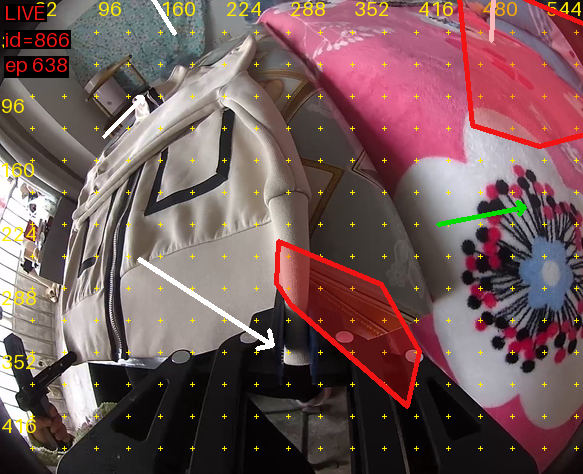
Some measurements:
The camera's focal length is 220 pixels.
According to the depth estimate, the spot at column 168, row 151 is 25.1 cm from the camera.
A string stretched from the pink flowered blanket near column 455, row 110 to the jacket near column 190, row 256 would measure 24.5 cm.
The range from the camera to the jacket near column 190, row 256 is 16.5 cm.
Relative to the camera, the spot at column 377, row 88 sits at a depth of 17.3 cm.
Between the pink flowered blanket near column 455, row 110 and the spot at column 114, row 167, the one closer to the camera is the pink flowered blanket near column 455, row 110.
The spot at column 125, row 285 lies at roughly 17.9 cm from the camera.
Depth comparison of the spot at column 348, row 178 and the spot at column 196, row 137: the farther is the spot at column 196, row 137.
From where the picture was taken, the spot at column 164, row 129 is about 26.2 cm away.
